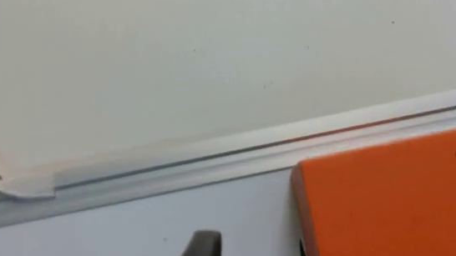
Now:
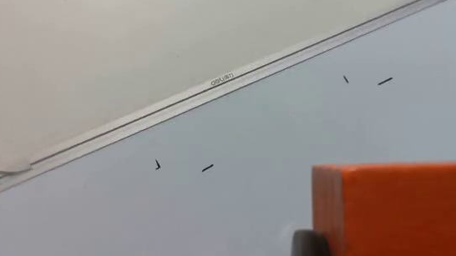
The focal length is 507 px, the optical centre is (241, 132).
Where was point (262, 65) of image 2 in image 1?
out of view
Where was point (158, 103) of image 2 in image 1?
[323, 107]
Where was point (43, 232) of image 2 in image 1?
out of view
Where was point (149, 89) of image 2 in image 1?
[310, 71]
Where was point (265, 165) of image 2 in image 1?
out of view
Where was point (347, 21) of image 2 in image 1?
out of view
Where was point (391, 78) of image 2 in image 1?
out of view
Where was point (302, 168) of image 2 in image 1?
out of view
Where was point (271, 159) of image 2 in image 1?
out of view
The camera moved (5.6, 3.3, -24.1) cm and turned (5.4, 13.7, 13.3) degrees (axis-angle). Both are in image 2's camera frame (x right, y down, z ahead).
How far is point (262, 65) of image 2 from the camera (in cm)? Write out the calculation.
Same point in image 1: out of view, so can't triangulate
Depth by eye ~ 46.7 cm
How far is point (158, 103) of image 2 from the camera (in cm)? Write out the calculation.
Same point in image 1: (323, 107)
Lens distortion: small
With the camera's turn undone = (323, 107) rotated by (-5.4, -13.7, -13.3) degrees = (200, 151)
Disparity in y = 151 - 103 = 48 px
Pixels from centre = 151 - 132 = 19 px
Depth = (focal length * move down - pixels from centre * move ahead) / disparity = (507 * 3.3 - 19 * (-24.1)) / 48 = (1673.1 - (-457.9)) / 48 = 2131 / 48 = 44.4 cm
